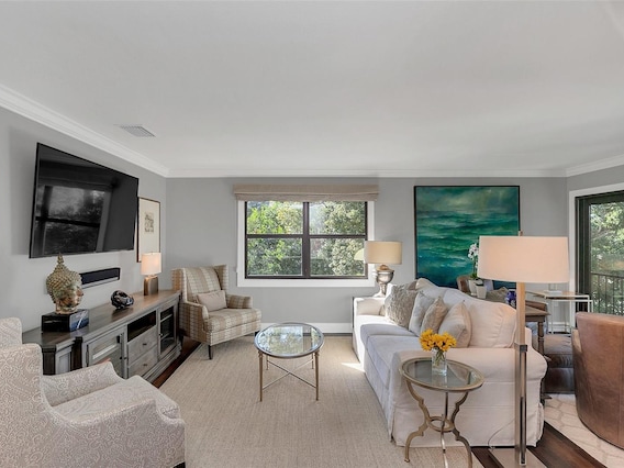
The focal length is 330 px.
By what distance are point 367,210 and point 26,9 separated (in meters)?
4.07

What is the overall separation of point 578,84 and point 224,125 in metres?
2.57

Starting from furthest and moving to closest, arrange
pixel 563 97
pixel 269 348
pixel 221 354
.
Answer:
pixel 221 354 > pixel 269 348 > pixel 563 97

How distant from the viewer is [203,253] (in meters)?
4.79

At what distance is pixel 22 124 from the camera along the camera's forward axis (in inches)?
93.3

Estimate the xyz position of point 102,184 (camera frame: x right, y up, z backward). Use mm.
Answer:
(-1980, 472, -3055)

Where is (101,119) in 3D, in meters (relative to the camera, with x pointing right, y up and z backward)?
(-1.77, 0.96, -2.71)

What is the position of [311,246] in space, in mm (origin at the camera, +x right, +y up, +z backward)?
(-13, -189, -4891)

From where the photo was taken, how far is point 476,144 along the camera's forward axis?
3.49 metres

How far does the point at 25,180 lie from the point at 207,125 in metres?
1.40

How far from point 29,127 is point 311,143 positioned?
234 cm

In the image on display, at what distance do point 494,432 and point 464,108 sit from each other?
2311mm

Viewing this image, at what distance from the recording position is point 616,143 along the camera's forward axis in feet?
11.4

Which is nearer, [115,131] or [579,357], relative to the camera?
[579,357]

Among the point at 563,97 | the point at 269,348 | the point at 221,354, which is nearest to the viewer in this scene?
the point at 563,97

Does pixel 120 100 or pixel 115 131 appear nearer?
pixel 120 100

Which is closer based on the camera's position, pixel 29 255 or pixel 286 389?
pixel 29 255

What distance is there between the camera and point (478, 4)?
4.58 ft

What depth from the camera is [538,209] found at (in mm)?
4865

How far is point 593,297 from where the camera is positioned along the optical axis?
4498 millimetres

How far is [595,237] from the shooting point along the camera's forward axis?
176 inches

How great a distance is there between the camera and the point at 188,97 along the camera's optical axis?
89.4 inches

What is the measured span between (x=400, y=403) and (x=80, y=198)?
3.02 metres
